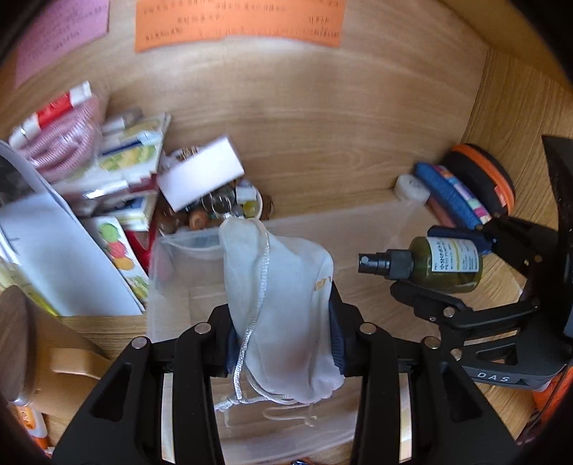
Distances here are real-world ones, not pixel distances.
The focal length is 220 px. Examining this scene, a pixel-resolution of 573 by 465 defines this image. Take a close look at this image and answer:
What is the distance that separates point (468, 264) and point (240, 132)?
241mm

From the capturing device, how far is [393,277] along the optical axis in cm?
13.0

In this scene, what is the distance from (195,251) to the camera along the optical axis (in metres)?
0.174

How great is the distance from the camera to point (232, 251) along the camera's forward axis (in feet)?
0.246

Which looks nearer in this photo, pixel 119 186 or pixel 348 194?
pixel 119 186

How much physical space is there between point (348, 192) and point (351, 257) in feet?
0.429

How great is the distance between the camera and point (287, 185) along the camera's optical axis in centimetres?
28.8

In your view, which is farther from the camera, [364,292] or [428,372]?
[364,292]

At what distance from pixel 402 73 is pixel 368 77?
0.059 meters

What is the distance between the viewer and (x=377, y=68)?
0.643ft

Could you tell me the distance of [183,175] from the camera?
0.161 m

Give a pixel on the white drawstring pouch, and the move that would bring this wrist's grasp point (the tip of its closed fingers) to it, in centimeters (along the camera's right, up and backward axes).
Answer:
(283,303), offset (-0.1, 1.0, 5.7)

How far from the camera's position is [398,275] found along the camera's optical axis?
129mm

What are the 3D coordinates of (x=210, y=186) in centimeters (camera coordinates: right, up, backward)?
(-6.3, 3.8, -17.3)

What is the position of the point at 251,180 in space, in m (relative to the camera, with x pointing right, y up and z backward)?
(-0.044, 0.064, -0.265)

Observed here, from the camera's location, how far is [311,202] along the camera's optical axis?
316mm

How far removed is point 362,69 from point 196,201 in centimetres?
23.6

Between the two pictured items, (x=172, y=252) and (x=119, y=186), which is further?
(x=172, y=252)
